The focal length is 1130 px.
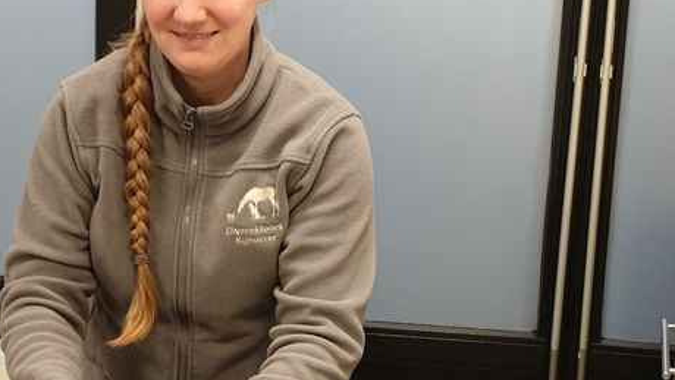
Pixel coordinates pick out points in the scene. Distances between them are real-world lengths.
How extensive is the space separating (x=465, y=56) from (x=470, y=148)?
0.69ft

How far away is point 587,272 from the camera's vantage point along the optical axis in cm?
265

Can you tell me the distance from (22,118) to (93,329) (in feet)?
4.16

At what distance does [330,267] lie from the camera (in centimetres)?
140

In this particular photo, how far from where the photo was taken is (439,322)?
271 cm

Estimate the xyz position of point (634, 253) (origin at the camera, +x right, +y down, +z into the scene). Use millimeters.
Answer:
(676, 148, 2664)

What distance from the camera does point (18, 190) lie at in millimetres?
2736

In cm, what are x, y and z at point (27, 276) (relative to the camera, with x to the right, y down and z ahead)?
(-41, 11, 146)

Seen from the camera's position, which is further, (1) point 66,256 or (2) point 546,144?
(2) point 546,144

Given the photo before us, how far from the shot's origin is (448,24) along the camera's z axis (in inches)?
104

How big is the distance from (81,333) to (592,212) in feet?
4.78

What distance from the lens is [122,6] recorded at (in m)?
2.65

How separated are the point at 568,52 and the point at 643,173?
325 millimetres

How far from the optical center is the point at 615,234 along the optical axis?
2.66m

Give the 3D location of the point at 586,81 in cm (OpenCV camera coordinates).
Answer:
(55, -24, 262)

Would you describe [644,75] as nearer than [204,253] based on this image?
No

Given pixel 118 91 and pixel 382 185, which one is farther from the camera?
pixel 382 185

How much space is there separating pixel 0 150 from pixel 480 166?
1.15 metres

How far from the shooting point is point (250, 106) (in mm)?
1470

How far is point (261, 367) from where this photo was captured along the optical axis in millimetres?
1424

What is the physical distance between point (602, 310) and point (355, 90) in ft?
2.51
